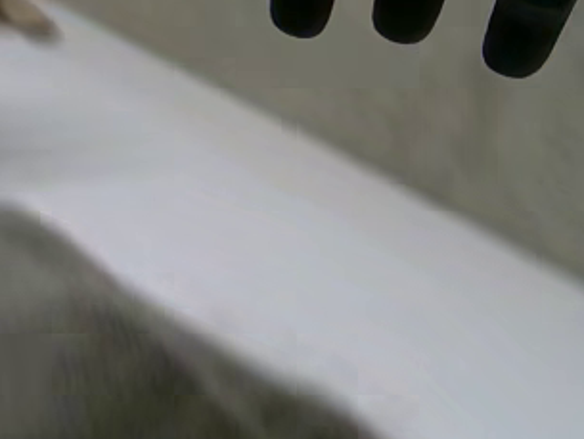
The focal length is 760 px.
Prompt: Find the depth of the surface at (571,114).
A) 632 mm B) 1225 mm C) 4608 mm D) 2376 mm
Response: A

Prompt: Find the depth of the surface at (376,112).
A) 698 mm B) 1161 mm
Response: A

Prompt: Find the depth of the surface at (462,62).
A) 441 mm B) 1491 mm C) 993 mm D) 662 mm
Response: D

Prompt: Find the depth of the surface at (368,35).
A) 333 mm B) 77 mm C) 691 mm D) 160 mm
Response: C

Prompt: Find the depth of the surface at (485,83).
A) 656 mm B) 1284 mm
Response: A

